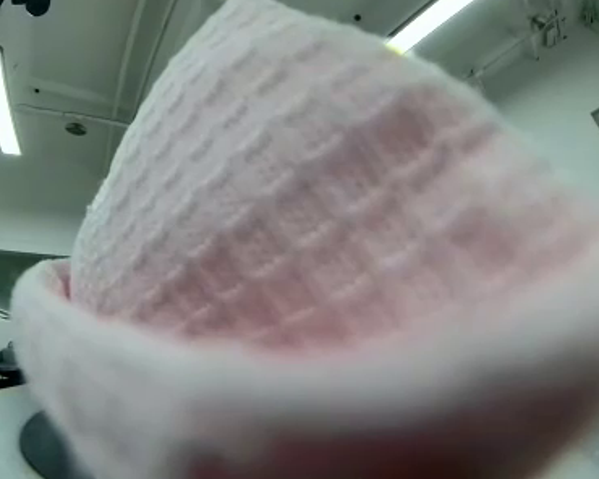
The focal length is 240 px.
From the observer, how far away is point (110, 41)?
4.261 ft

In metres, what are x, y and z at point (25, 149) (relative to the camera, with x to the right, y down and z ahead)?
(-3.341, -1.188, 1.722)

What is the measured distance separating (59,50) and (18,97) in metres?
0.84

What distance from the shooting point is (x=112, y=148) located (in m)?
2.32

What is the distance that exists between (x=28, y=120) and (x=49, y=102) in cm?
35.9

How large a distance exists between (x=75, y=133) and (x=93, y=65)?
74.1 cm

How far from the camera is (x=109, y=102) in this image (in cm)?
185.0

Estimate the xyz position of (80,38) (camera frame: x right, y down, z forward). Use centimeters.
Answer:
(-167.7, -174.3, 113.2)

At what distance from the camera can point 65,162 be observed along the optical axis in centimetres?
223.9

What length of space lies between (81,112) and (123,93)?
2.119 ft

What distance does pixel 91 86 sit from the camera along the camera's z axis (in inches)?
62.56

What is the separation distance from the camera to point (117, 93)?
1658mm

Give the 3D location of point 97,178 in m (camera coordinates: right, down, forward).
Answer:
(-2.786, -0.890, 2.625)

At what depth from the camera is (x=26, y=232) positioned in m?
1.77

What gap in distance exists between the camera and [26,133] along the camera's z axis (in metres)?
1.56

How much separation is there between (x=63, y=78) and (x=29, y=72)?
1.196 feet

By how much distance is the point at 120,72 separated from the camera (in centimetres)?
150.5
